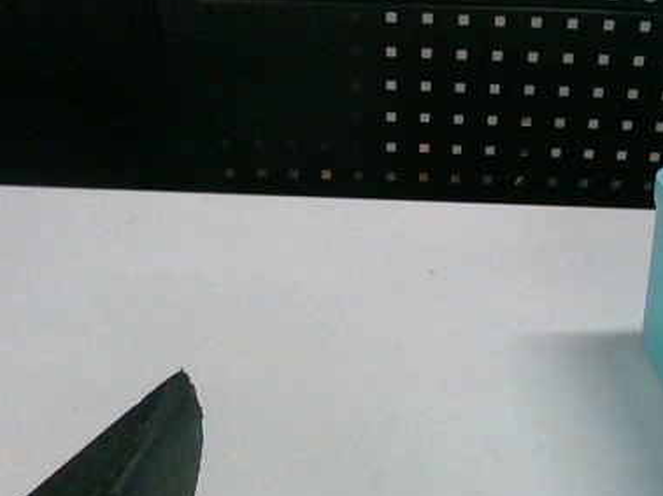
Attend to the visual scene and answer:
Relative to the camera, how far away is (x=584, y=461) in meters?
0.312

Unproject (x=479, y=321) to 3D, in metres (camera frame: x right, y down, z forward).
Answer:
(0.084, 0.042, 0.396)

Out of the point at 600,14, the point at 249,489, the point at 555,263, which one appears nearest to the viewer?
the point at 249,489

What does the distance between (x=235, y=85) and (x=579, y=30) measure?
1.213 ft

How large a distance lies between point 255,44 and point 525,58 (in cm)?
28.5

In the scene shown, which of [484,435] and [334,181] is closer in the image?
[484,435]

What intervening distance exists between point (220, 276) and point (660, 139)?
54.3 cm

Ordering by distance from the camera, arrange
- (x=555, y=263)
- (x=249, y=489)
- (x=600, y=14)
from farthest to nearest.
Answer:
(x=600, y=14) > (x=555, y=263) > (x=249, y=489)

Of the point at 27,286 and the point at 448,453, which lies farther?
the point at 27,286

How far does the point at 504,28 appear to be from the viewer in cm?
71.4

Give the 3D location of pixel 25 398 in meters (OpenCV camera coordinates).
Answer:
(-0.149, 0.074, 0.375)

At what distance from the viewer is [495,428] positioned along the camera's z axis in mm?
333

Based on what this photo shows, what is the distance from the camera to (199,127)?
81.4 centimetres

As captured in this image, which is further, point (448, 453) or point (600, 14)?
point (600, 14)

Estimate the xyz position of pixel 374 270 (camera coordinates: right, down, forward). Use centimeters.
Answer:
(2.7, 1.4, 44.2)

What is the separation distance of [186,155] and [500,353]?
54.7 cm

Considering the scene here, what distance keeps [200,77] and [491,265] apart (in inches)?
18.33

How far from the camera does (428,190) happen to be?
811 millimetres

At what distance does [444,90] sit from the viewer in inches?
29.79

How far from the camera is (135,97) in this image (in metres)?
0.786

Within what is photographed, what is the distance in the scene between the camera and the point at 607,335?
37.8cm

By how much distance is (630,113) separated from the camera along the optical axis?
73.9 centimetres

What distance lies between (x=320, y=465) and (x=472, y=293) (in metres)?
0.147
